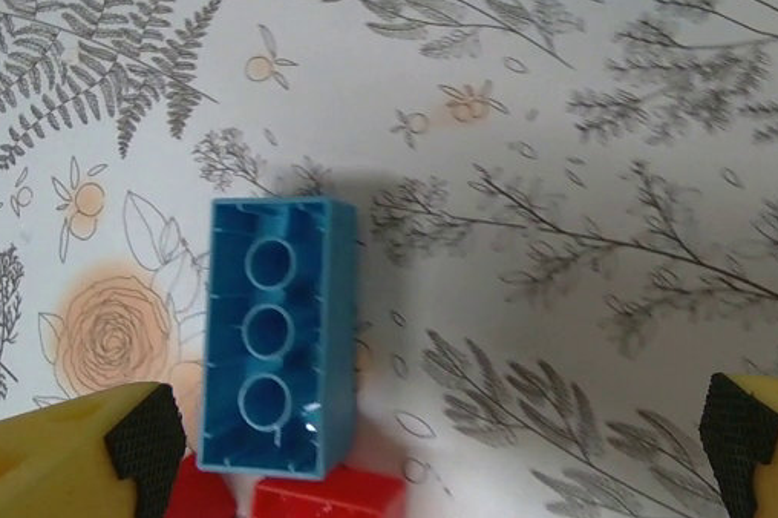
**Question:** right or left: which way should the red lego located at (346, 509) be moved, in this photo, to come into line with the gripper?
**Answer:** right

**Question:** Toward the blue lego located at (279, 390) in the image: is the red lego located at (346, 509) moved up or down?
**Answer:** up

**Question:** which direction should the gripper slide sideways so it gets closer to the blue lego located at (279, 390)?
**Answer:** left

